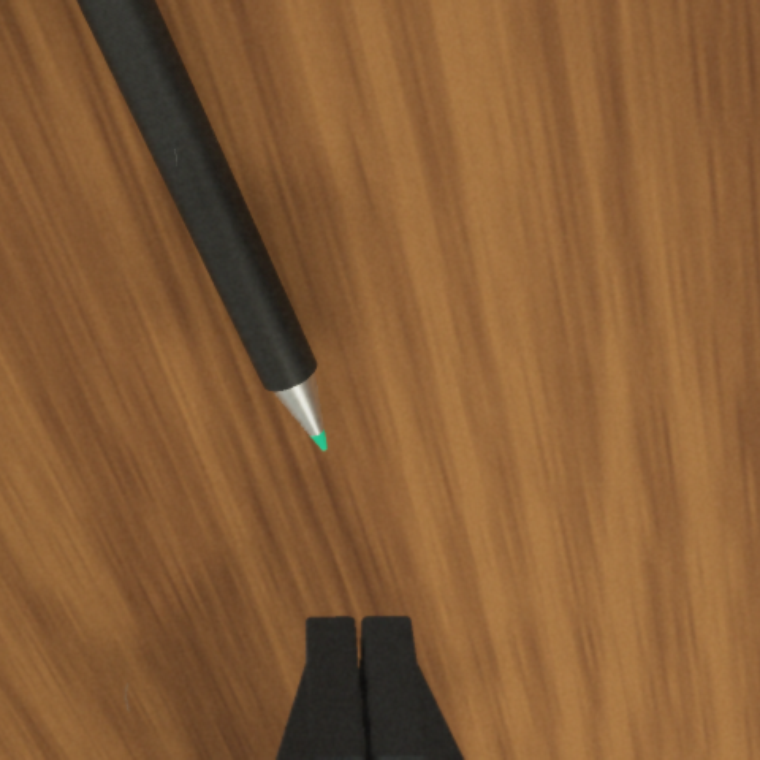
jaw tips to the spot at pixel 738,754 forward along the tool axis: 10.1 centimeters
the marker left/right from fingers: left: 2.5 centimeters
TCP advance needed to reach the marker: 9.9 centimeters
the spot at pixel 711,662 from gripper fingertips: 18.6 centimeters
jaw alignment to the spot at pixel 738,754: right: 12.4 centimeters, then down: 15.0 centimeters
